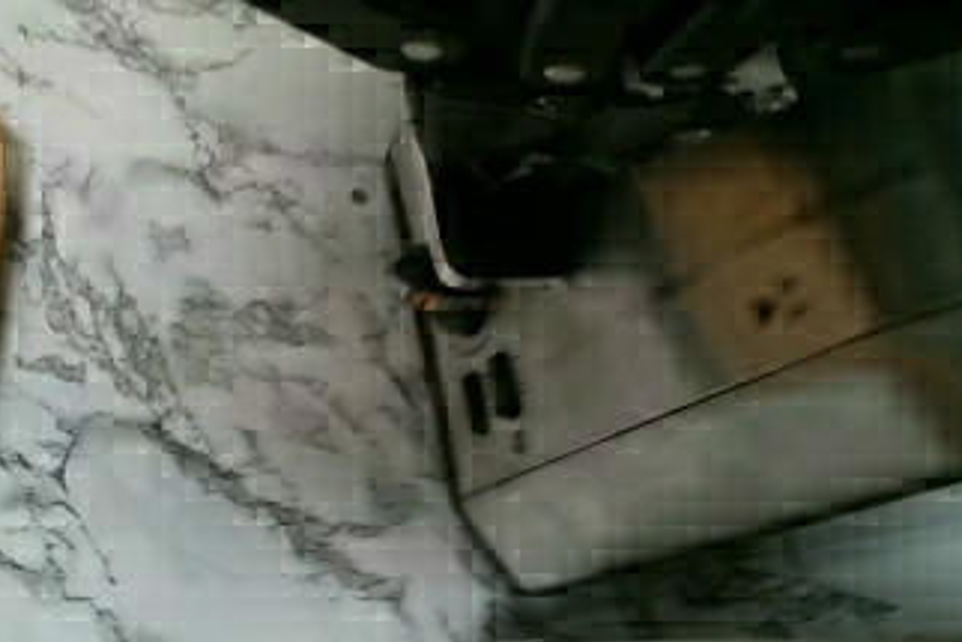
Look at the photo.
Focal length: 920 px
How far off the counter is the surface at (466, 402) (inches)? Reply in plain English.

Measured up from the counter, the surface at (466, 402) is at 1.7 inches.

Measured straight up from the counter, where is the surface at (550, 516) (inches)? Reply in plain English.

Relative to the counter, the height of the surface at (550, 516) is 2.5 inches.

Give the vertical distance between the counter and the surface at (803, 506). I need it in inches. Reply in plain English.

Measured up from the counter, the surface at (803, 506) is at 4.9 inches.

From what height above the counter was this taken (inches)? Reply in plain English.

The lens's height over the counter is 9.8 inches.

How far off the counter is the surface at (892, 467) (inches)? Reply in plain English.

The surface at (892, 467) is 5.6 inches above the counter.

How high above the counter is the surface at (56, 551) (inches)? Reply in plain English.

Measured up from the counter, the surface at (56, 551) is at 0.0 inches.

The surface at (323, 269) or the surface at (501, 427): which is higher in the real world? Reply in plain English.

Of the surface at (323, 269) and the surface at (501, 427), the surface at (501, 427) is higher.

